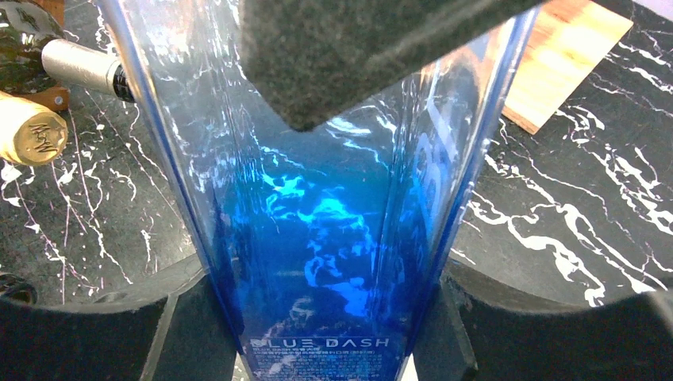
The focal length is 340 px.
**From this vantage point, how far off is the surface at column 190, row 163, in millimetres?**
69

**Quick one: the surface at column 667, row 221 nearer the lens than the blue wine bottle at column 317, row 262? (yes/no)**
No

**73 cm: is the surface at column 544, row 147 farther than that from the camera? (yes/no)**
No

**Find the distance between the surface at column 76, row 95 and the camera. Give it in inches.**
13.2

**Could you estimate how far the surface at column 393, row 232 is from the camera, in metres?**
0.082

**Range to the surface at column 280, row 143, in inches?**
2.7

